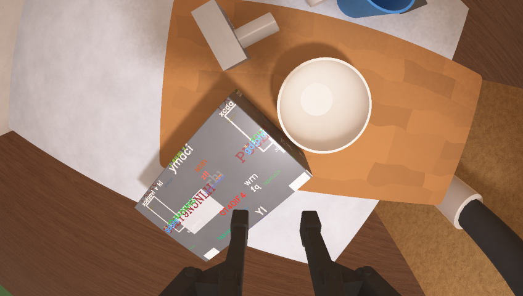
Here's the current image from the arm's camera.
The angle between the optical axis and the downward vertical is 20°.
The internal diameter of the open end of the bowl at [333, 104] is 11 cm.
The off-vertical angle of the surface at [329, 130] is 38°.
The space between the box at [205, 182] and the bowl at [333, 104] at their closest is 1 cm.
